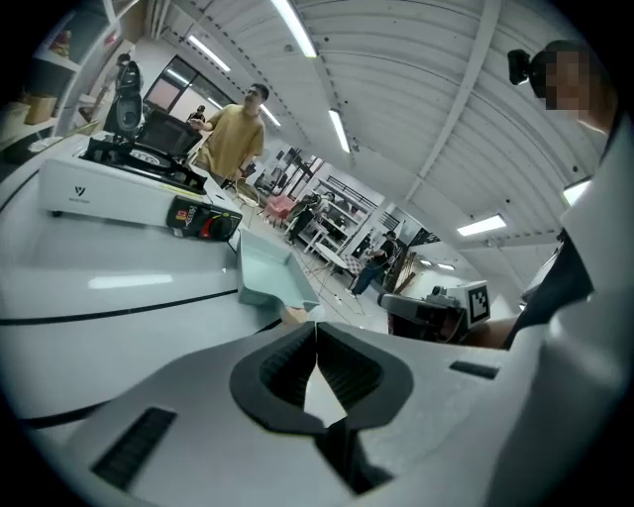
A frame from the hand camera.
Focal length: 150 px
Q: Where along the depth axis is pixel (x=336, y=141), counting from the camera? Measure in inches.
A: 132.6
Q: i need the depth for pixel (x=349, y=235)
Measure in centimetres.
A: 385.9
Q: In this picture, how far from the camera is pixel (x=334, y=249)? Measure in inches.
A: 156.2
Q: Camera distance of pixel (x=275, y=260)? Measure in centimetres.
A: 39.5
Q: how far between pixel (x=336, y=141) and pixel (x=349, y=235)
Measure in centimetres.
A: 252.4
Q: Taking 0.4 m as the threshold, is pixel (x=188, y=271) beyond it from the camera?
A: nope
